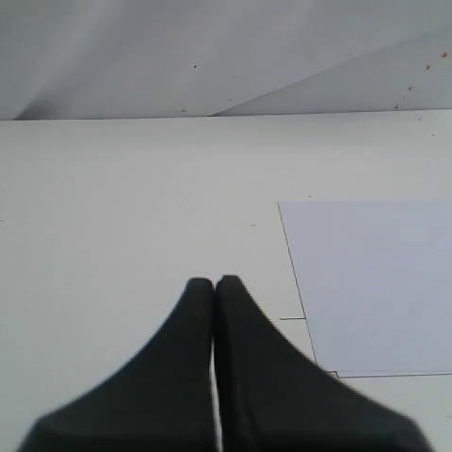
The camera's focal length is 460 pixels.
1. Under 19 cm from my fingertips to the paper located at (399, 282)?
no
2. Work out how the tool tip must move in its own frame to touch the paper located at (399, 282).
15.7 cm right, 12.6 cm down, 24.2 cm forward
